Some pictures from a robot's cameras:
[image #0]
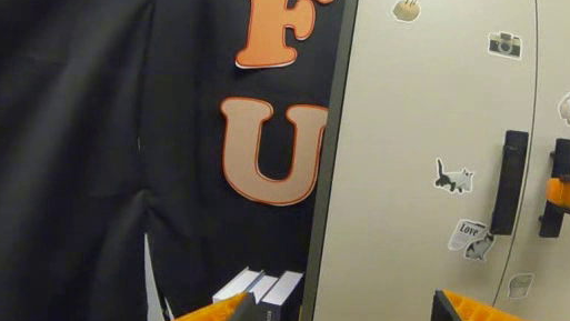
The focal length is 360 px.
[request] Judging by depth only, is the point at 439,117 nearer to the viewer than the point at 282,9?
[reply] Yep.
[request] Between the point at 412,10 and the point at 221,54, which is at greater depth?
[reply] The point at 221,54.
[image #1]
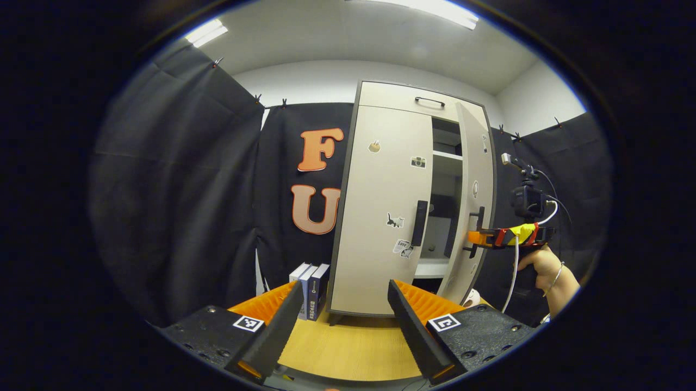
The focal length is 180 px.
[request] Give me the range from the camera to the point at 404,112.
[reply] 49.9 centimeters.
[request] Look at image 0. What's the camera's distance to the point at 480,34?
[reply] 38.4 centimeters.
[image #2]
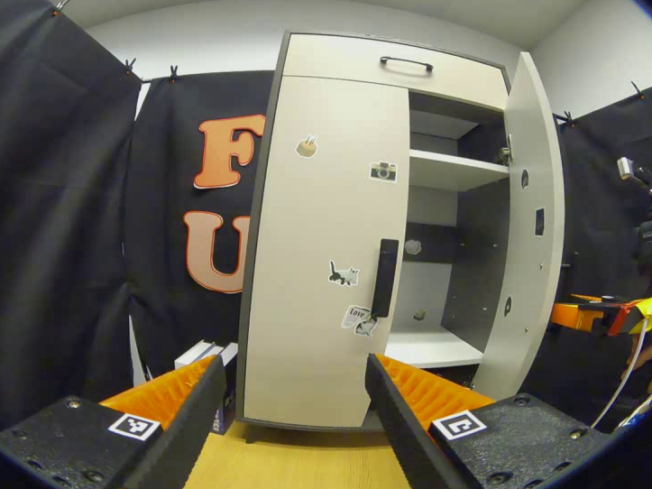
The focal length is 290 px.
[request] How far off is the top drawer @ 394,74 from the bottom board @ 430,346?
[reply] 69.5 centimeters.
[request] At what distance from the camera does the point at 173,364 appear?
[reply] 101.0 centimeters.
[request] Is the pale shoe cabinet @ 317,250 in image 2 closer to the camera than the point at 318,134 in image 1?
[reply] Yep.
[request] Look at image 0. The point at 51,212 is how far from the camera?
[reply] 70.5 centimeters.
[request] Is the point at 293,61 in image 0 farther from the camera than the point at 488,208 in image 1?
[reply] Yep.
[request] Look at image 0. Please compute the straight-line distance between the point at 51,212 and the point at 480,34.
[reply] 93.4 centimeters.
